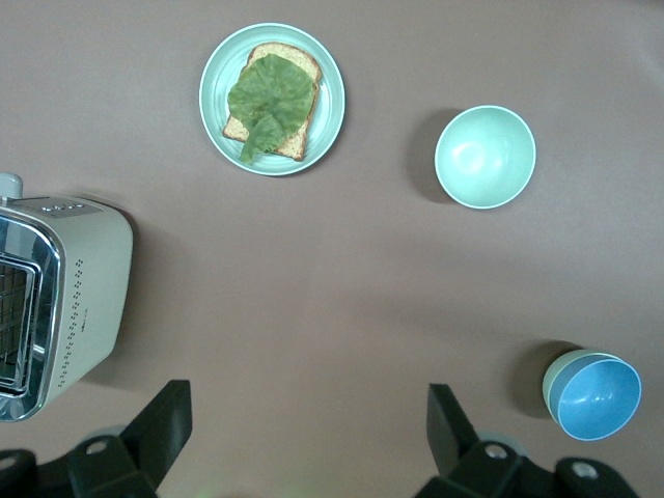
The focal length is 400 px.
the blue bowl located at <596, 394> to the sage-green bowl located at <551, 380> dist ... 0.094 metres
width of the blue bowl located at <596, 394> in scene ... 0.134 metres
